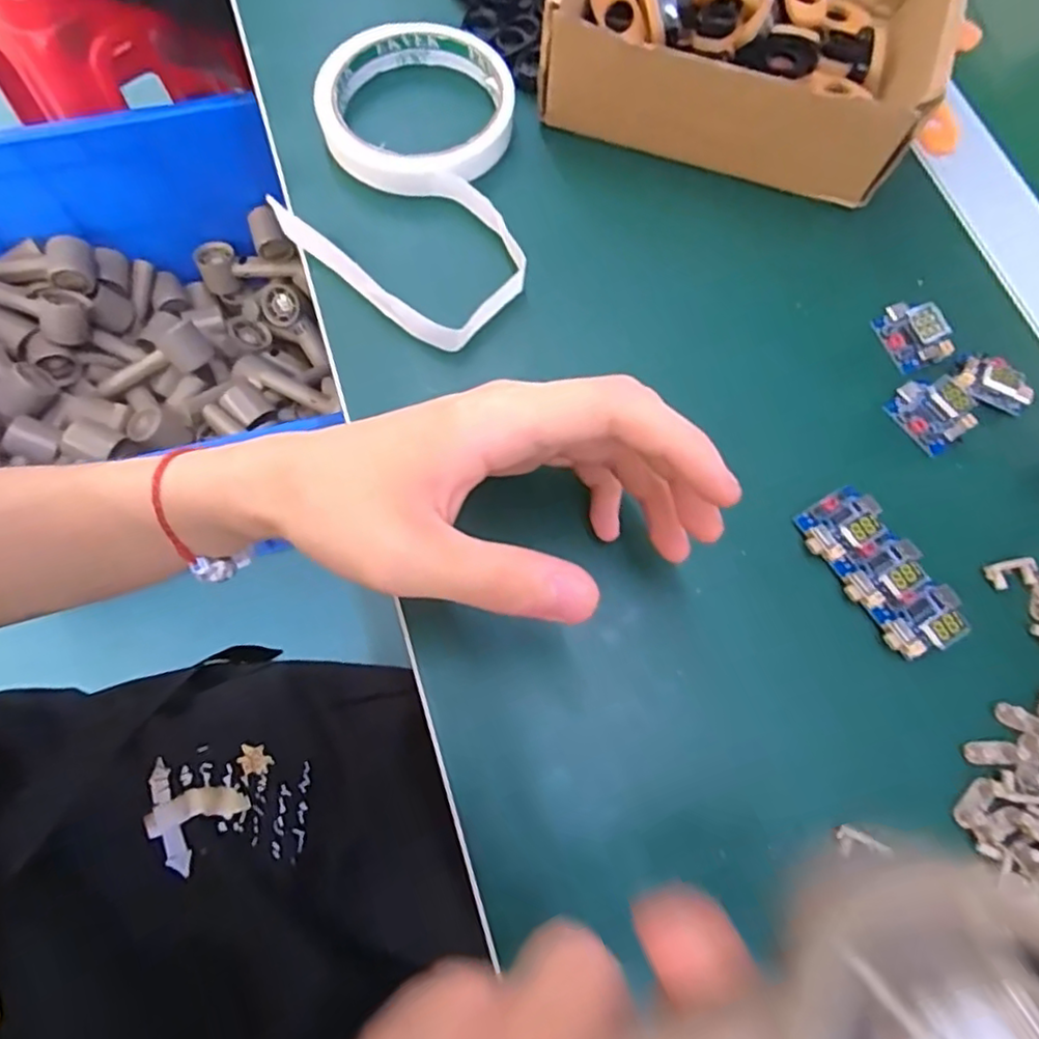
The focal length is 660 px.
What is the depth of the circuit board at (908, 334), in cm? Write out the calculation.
Edge pixels: (897, 302), (933, 364)
Real span ≈ 3.1 cm
Span in the image = √((933 - 897)² + (364 - 302)²) = 72 px
Distance = focal length · real span / span in the image = 660 · 3.1 / 72 = 28.4 cm
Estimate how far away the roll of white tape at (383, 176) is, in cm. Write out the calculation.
Edge pixels: (432, 22), (432, 347)
Real span ≈ 14.9 cm
Span in the image = 347 - 22 = 325 px
Distance = focal length · real span / span in the image = 660 · 14.9 / 325 = 30.3 cm
